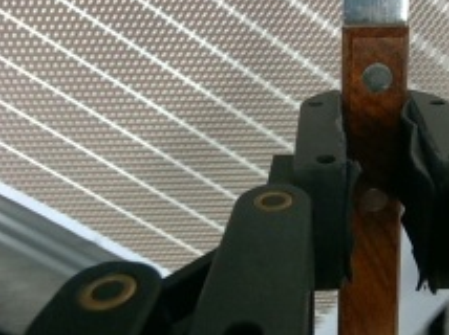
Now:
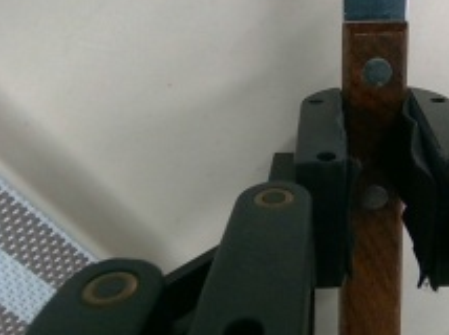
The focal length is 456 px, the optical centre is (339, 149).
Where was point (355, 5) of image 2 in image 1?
moved
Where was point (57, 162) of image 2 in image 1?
out of view
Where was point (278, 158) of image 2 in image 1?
on the gripper
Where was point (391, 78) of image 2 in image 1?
moved
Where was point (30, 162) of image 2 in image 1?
out of view
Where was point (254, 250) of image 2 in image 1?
on the gripper
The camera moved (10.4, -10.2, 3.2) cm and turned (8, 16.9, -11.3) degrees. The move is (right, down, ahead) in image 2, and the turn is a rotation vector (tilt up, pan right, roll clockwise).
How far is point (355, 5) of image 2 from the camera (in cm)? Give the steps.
Same point in image 1: it moved, so can't triangulate
Depth ≈ 8.9 cm
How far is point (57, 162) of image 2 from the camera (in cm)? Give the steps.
Same point in image 1: out of view, so can't triangulate
Depth ≈ 9.9 cm
